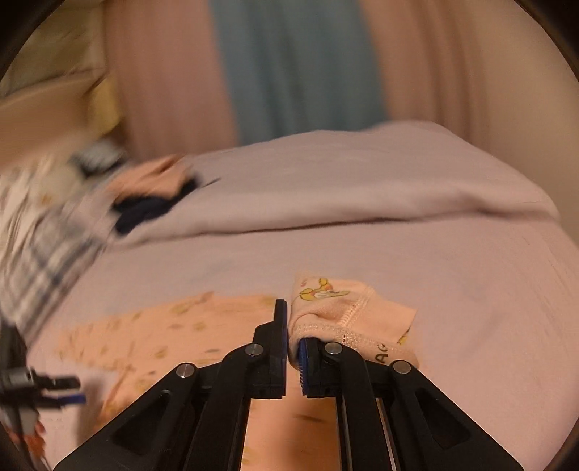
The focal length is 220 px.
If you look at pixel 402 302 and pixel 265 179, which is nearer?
pixel 402 302

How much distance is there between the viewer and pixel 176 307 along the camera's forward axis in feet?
1.270

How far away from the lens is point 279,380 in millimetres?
71

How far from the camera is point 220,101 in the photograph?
95.9cm

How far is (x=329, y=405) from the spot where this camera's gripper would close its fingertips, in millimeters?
162

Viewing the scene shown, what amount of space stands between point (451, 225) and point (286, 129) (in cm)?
93.5

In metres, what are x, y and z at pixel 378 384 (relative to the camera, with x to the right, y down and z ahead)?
(0.033, 0.050, 0.066)

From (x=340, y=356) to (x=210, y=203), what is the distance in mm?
559

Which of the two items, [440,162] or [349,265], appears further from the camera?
[440,162]

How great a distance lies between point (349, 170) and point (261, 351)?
0.614m

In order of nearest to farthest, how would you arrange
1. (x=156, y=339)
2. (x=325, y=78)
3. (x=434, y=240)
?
(x=156, y=339) < (x=434, y=240) < (x=325, y=78)

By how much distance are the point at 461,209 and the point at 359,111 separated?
0.819m

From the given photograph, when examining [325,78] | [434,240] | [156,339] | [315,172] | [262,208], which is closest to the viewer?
[156,339]

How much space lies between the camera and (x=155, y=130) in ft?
3.456

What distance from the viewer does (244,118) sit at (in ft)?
3.342

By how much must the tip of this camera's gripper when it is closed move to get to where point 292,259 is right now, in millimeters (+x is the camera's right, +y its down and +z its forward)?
(9, -14, 304)

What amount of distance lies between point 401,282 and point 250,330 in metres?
0.248

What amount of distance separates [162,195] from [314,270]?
48.5cm

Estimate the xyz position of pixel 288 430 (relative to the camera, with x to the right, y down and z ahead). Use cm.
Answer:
(0.1, 19.6, 18.1)

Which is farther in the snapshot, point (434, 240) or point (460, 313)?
point (434, 240)

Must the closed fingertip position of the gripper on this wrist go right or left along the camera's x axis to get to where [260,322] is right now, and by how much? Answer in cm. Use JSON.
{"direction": "left", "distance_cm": 4.1}

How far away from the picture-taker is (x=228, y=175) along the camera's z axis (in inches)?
30.46

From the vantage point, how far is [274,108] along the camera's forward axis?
974 mm

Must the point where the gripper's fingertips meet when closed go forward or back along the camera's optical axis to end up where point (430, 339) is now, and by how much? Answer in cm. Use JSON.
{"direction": "forward", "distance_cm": 10.4}

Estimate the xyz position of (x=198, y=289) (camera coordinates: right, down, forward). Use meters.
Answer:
(-0.178, 0.083, 0.418)

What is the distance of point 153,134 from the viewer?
1.069 metres

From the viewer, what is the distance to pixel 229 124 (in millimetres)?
1042
